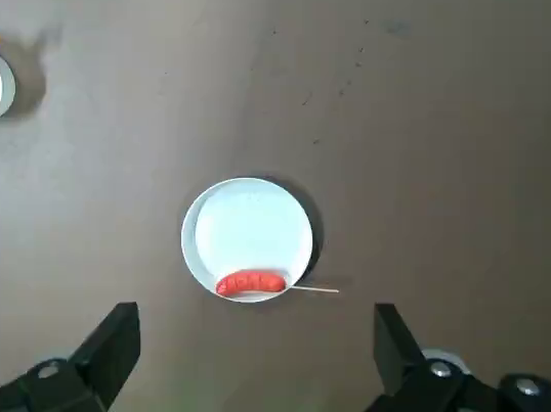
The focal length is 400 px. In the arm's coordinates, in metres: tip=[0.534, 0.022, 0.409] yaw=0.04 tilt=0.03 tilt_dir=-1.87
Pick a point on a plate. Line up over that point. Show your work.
Plate: pixel (244, 223)
Where the gripper would land: (279, 164)
Gap right in the image ≈ -0.051 m
Gap up in the image ≈ -0.084 m
Image right, in the arm's axes = (cos(yaw), sin(yaw)) = (cos(0.04), sin(0.04)) = (0.999, 0.040)
Image up, in the arm's axes = (-sin(yaw), cos(yaw)) = (-0.040, 0.999)
Move = gap right * image right + gap up * image up = -0.051 * (0.999, 0.040) + (-0.084) * (-0.040, 0.999) = (-0.048, -0.086) m
Goal = tip + move = (0.534, 0.022) + (-0.048, -0.086) = (0.486, -0.064) m
Length of the move = sqrt((-0.048)^2 + (-0.086)^2) = 0.098 m
Lined up already (within 0.02 m)? 0.098 >= 0.02, so no
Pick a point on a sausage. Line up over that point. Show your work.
Sausage: pixel (264, 281)
Where the gripper would land: (279, 164)
Gap right in the image ≈ -0.023 m
Gap up in the image ≈ -0.162 m
Image right, in the arm's axes = (cos(yaw), sin(yaw)) = (cos(0.04), sin(0.04)) = (0.999, 0.040)
Image up, in the arm's axes = (-sin(yaw), cos(yaw)) = (-0.040, 0.999)
Move = gap right * image right + gap up * image up = -0.023 * (0.999, 0.040) + (-0.162) * (-0.040, 0.999) = (-0.016, -0.163) m
Goal = tip + move = (0.534, 0.022) + (-0.016, -0.163) = (0.518, -0.141) m
Length of the move = sqrt((-0.016)^2 + (-0.163)^2) = 0.164 m
Lined up already (within 0.02 m)? 0.164 >= 0.02, so no
